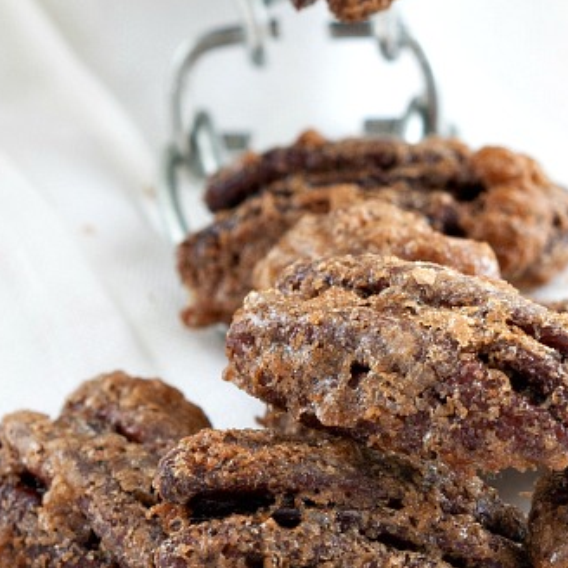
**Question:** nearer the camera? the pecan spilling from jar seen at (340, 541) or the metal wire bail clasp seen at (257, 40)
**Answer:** The pecan spilling from jar, I think.

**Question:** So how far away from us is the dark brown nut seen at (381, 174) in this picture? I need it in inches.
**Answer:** It's about 10.5 in away.

